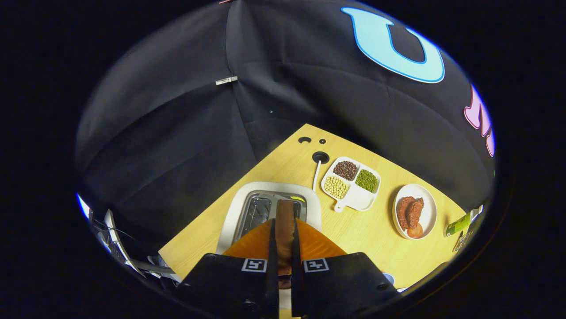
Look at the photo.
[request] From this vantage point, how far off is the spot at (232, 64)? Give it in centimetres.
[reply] 49.5 centimetres.
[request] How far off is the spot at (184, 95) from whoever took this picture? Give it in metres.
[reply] Approximately 0.418 metres.
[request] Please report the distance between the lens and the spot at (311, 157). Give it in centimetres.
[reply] The camera is 45.1 centimetres from the spot at (311, 157).
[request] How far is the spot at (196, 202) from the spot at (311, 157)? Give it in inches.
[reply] 27.8 inches
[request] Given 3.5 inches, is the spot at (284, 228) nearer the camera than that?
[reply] No
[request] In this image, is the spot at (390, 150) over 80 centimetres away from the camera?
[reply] No
